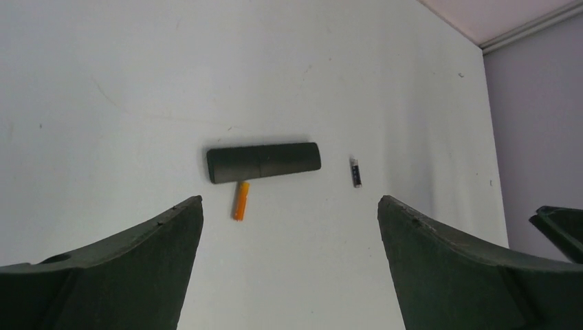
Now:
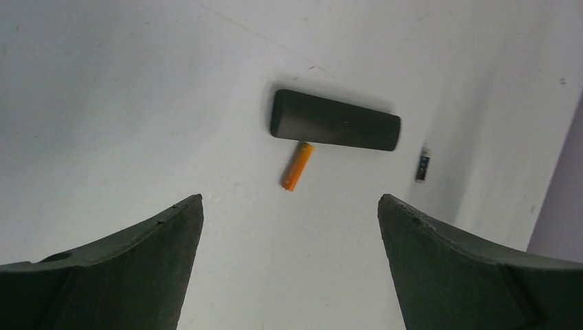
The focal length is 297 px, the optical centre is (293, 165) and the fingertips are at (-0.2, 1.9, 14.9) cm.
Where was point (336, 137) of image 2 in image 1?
[265, 171]
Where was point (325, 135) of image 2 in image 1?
[255, 172]
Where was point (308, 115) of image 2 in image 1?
[235, 162]
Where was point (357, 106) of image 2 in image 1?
[276, 145]
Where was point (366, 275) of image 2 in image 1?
[341, 278]
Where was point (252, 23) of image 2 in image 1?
[175, 113]
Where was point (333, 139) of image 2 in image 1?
[263, 174]
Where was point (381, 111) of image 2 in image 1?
[298, 143]
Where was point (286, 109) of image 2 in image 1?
[216, 162]
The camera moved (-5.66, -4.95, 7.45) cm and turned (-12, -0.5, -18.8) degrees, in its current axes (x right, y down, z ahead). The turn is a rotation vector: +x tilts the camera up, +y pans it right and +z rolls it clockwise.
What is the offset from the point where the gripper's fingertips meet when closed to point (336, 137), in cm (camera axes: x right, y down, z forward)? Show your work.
Match in image 1: (265, 171)
Lens distortion: small
Corrected for the turn = (265, 171) rotated by (12, 0.5, 18.8) degrees = (277, 100)
Shift in x = 277 − 336 = -59 px
Pixels from centre = 277 − 293 = -16 px
Depth = (focal length × move right − pixels from centre × move ahead) / shift = (297 × (-5.66) − (-16) × 7.45) / (-59) = (-1681.02 − (-119.2)) / (-59) = -1561.82 / (-59) = 26.5 cm
Right of the camera = (x − centre x) × depth / focal length = (336 − 293) × 26.5 / 297 = 3.8 cm
Down from the camera = (y − centre y) × depth / focal length = (137 − 165) × 26.5 / 297 = -2.5 cm
From the fingertips = (right, down, depth) − fingertips = (3.8, -2.5, 26.5) − (-0.2, 1.9, 14.9) = (4.0, -4.4, 11.6) cm
Between the fingers? no
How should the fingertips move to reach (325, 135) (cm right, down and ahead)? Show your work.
Match in image 1: (255, 172)
Lens distortion: small
Corrected for the turn = (255, 172) rotated by (12, 0.5, 18.8) degrees = (267, 98)
Shift in x = 267 − 325 = -58 px
Pixels from centre = 267 − 293 = -26 px
Depth = (focal length × move right − pixels from centre × move ahead) / shift = (297 × (-5.66) − (-26) × 7.45) / (-58) = (-1681.02 − (-193.7)) / (-58) = -1487.32 / (-58) = 25.6 cm
Right of the camera = (x − centre x) × depth / focal length = (325 − 293) × 25.6 / 297 = 2.8 cm
Down from the camera = (y − centre y) × depth / focal length = (135 − 165) × 25.6 / 297 = -2.6 cm
From the fingertips = (right, down, depth) − fingertips = (2.8, -2.6, 25.6) − (-0.2, 1.9, 14.9) = (3.0, -4.5, 10.7) cm
Between the fingers? no
